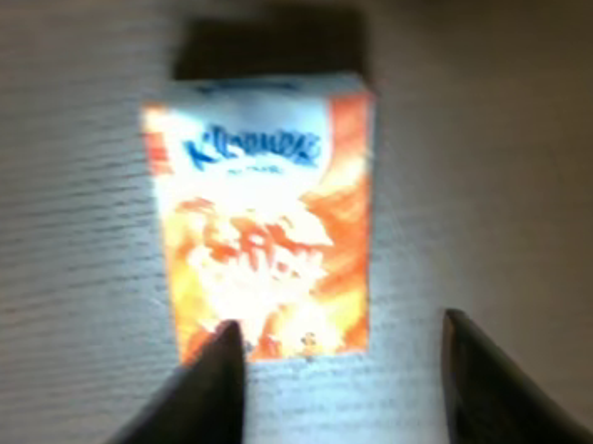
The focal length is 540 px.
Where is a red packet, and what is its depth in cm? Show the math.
Location: (259, 142)
Edges: (160, 222), (369, 215)
Size in the image = √((369 − 160)² + (222 − 215)²) = 209 px
Physical size ≈ 4.8 cm
Depth = focal length × physical size ÷ size in the image = 540 × 4.8 ÷ 209 = 12.4 cm
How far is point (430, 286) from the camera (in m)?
0.171
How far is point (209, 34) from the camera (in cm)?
13.9
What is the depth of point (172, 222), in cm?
12.1
